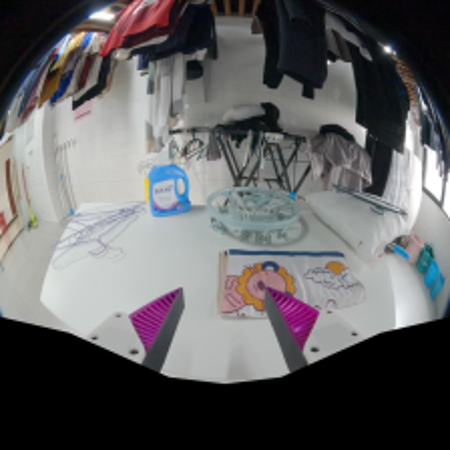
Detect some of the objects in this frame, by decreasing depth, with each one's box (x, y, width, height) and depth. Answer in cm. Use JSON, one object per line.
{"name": "black folding rack", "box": [169, 127, 142, 66], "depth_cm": 160.3}
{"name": "gray garment", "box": [207, 129, 14, 32], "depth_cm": 129.1}
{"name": "white pillow", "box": [223, 104, 42, 21], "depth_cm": 112.8}
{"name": "gray garment", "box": [307, 133, 65, 58], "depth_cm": 92.9}
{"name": "blue detergent bottle", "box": [149, 165, 42, 52], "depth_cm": 60.7}
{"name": "white pillow", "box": [305, 191, 103, 72], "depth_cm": 38.0}
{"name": "cartoon zipper pouch", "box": [219, 249, 147, 68], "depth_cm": 35.4}

